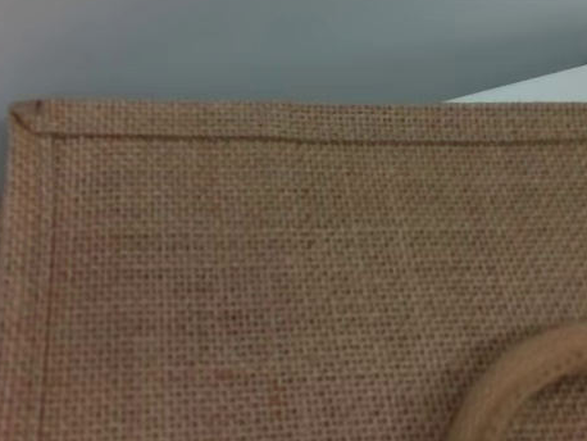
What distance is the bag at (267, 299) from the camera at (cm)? ~22.2 centimetres
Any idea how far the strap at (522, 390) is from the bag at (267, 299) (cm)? ~7.3 centimetres
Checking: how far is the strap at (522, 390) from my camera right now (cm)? ~21.2 centimetres
